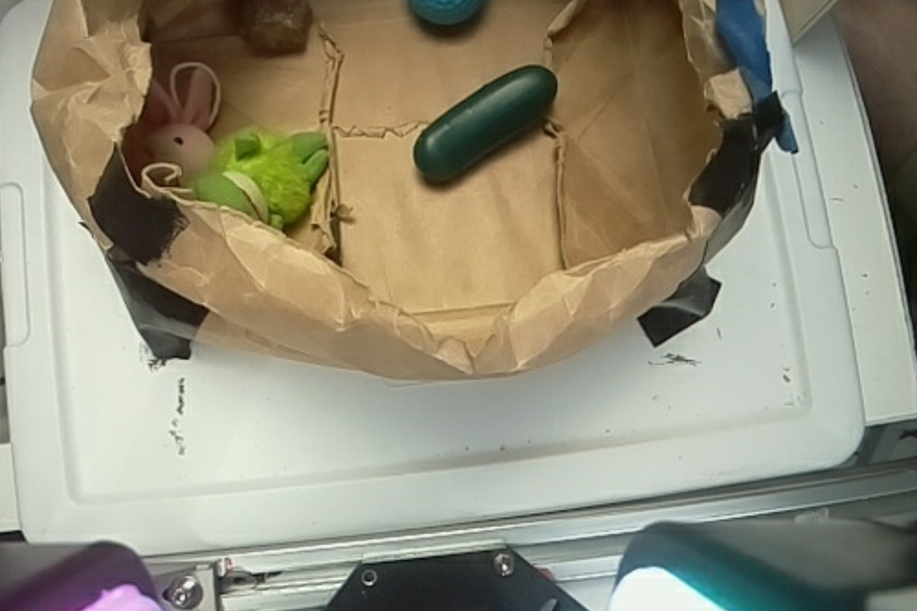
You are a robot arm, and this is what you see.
Considering only the image's vertical axis, the way the white lid lies from the plastic pickle is down.
For horizontal centring in the image, the lime-green plush toy has to move to the right.
In the image, the pink bunny is, relative to the plastic pickle, on the left.
To reach the pink bunny, the white lid would have to move horizontally in the image, toward the left.
In this shot, the vertical image direction of the pink bunny with respect to the white lid is up.
